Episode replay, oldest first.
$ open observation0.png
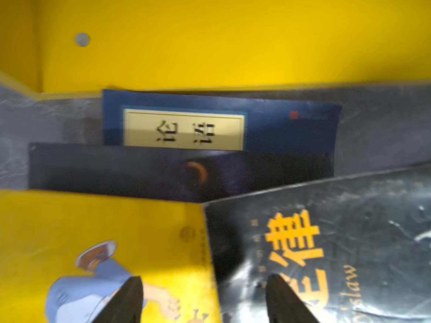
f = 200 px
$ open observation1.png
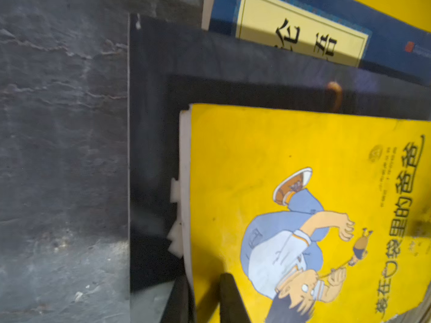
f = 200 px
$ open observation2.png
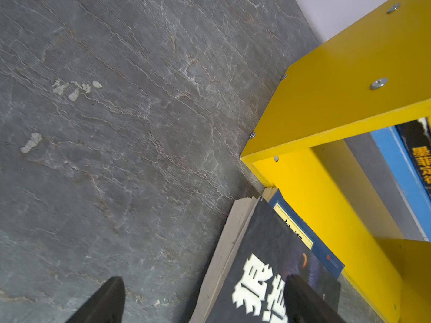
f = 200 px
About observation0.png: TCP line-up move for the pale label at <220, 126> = Right 1.6 cm and up 4.7 cm.
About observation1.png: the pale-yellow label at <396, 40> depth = 13.2 cm.
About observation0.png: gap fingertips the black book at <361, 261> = 10.7 cm.
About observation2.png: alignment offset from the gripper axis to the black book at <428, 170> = Right 17.4 cm and up 2.0 cm.
